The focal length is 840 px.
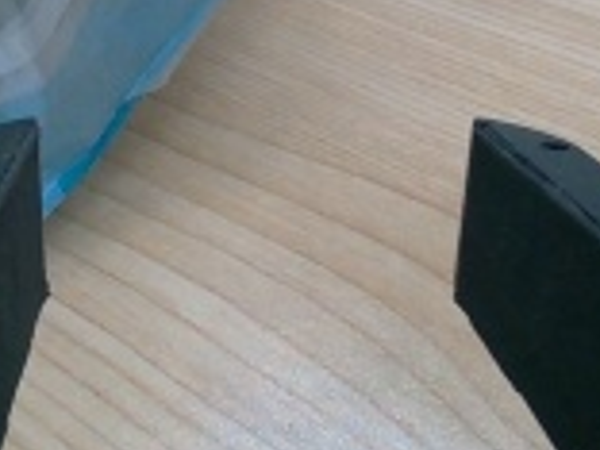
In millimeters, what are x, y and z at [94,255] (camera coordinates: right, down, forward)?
(-43, 6, 171)

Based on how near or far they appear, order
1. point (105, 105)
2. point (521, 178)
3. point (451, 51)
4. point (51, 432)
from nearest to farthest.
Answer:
point (521, 178)
point (51, 432)
point (105, 105)
point (451, 51)

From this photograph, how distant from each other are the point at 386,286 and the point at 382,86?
56 millimetres

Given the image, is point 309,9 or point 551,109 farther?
point 309,9

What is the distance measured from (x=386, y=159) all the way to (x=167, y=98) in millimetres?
55

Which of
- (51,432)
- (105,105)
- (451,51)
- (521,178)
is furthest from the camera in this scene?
(451,51)

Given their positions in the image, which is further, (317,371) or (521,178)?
(317,371)

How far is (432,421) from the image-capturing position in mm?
149

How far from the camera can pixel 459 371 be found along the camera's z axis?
0.155 meters

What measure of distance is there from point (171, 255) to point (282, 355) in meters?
0.032

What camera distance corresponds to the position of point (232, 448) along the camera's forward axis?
5.76 inches

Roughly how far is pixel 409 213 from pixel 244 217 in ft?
0.111

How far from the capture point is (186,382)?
15.4cm

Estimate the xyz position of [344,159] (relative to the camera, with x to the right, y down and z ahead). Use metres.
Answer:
(0.009, -0.015, 0.186)

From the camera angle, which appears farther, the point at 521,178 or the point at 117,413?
the point at 117,413

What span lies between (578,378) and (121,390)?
0.300 feet

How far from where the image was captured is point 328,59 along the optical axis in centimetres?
20.7

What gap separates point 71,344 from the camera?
0.159 meters

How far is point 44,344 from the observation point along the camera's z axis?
158mm

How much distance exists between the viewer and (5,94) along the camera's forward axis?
157 mm

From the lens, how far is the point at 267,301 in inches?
6.46

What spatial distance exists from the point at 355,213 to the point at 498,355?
79 mm

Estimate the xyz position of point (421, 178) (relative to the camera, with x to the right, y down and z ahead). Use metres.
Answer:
(0.025, -0.010, 0.182)
